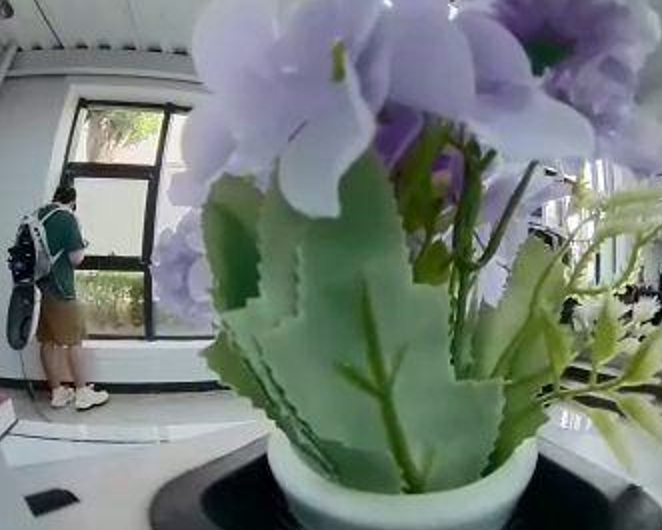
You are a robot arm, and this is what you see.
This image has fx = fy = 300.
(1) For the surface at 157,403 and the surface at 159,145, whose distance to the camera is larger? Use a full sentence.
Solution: In this photo, of the surface at 157,403 and the surface at 159,145, the more distant one is the surface at 159,145.
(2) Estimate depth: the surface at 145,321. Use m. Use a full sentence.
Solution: Looking through the camera, the surface at 145,321 is about 2.67 metres away.
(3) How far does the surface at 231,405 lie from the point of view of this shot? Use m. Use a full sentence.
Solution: Measured from the camera, the surface at 231,405 is 2.19 metres away.
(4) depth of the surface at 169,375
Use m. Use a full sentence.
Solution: The surface at 169,375 is at a depth of 2.41 metres.
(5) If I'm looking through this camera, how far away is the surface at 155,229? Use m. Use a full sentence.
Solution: From where the picture was taken, the surface at 155,229 is about 2.71 metres away.
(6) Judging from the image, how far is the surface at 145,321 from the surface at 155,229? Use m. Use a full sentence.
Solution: The distance of the surface at 145,321 from the surface at 155,229 is about 0.82 metres.
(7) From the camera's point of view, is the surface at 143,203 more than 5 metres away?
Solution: No.
